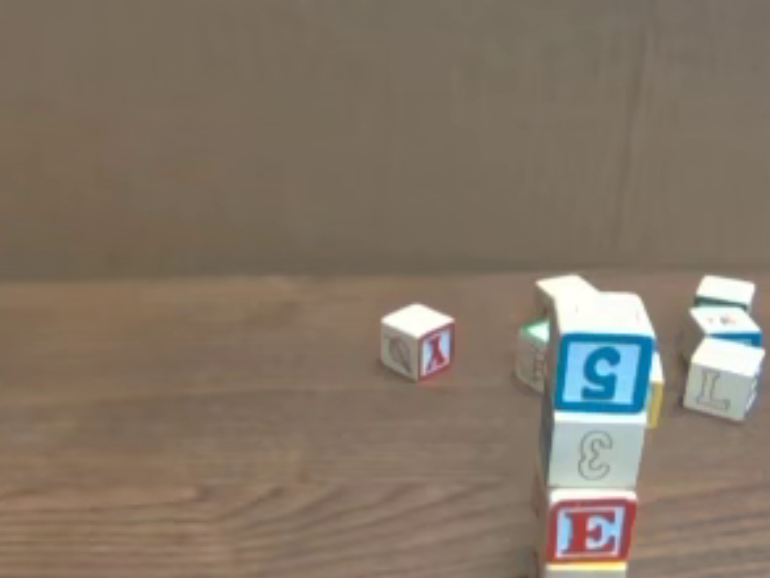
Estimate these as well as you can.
- Horizontally in the photo, is the path from the J-marked cube at (413, 329) to the white cube at (724, 292) to the right or to the left?
- Right
- Is the gripper opening of 2 centimeters wide enough to fit around the J-marked cube at (413, 329)?
- Nope
